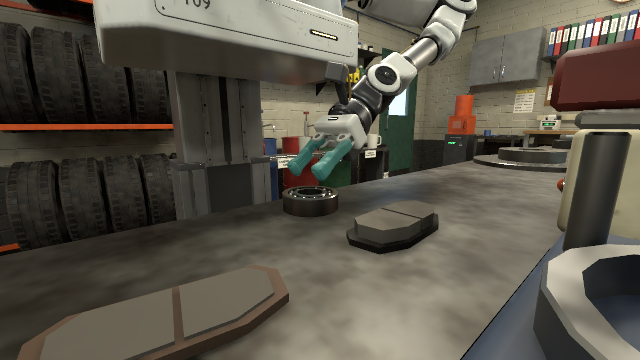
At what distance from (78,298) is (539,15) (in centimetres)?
481.2

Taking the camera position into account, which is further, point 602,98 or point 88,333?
point 88,333

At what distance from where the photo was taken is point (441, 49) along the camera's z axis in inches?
19.53

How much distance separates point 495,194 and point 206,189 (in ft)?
1.86

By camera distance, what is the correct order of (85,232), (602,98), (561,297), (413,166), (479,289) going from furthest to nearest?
(413,166)
(85,232)
(479,289)
(602,98)
(561,297)

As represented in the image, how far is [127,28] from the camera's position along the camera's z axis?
29.2 cm

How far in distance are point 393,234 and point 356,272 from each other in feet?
0.18

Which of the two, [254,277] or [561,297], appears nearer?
[561,297]

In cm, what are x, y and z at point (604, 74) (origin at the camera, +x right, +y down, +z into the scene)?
(10.2, -3.8, 9.3)

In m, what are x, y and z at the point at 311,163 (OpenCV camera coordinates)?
(-0.087, -0.168, 2.636)

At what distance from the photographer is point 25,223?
1.37 meters

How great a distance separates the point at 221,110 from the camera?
23.36 inches

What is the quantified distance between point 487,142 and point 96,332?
15.379ft

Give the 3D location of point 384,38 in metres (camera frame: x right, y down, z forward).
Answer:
(0.925, -2.029, 3.713)

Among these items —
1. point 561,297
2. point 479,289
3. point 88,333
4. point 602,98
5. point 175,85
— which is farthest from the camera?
point 175,85

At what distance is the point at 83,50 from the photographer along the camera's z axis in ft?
4.74

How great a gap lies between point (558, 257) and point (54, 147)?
259.7 centimetres

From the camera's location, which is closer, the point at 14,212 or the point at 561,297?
the point at 561,297

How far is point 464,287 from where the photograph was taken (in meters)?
0.17

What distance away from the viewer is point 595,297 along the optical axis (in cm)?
8.1

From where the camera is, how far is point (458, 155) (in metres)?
3.95

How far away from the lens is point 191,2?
0.31 metres

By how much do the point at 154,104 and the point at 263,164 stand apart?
4.622ft
